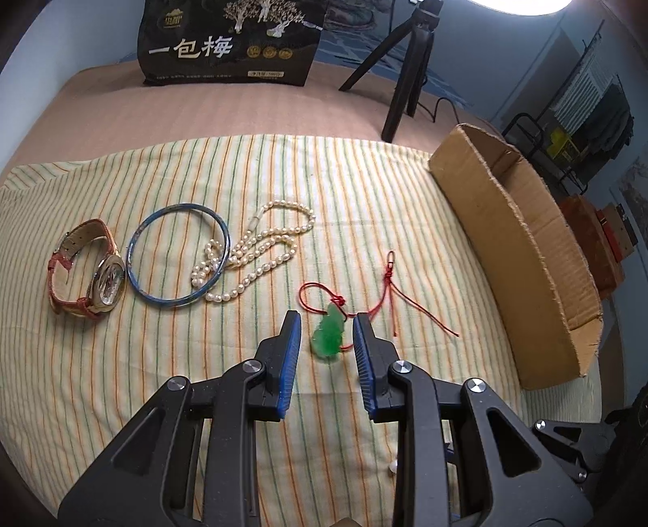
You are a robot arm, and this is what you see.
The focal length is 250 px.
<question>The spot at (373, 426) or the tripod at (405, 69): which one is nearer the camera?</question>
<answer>the spot at (373, 426)</answer>
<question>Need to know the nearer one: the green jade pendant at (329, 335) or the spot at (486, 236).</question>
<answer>the green jade pendant at (329, 335)</answer>
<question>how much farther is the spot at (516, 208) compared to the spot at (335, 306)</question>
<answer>about 13.2 cm</answer>
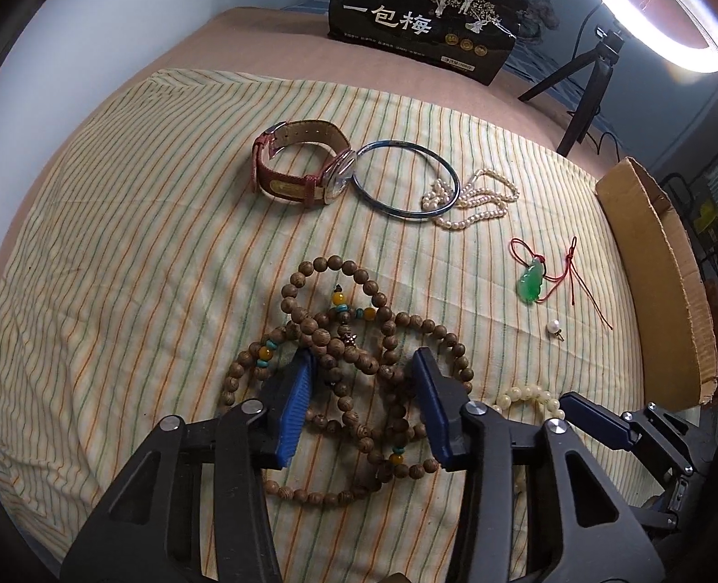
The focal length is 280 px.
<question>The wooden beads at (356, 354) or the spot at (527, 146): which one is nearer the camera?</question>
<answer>the wooden beads at (356, 354)</answer>
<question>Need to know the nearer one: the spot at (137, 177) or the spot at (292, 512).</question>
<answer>the spot at (292, 512)</answer>
